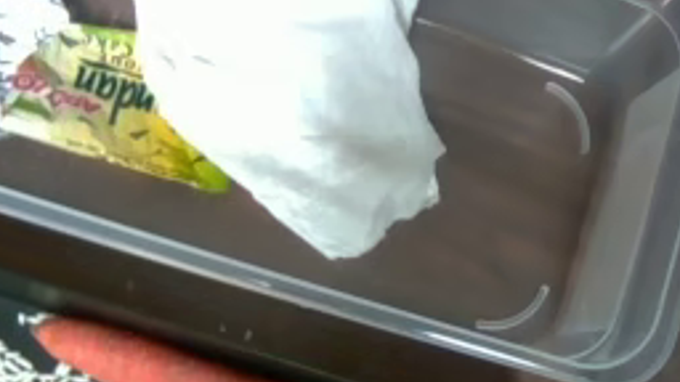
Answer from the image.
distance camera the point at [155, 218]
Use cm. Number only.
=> 31.8
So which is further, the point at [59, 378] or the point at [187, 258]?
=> point at [59, 378]
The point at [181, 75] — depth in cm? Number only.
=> 31.2
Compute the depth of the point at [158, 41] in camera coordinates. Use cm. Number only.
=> 31.6
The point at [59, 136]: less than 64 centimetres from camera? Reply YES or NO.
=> YES
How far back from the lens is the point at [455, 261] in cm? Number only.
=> 32.2
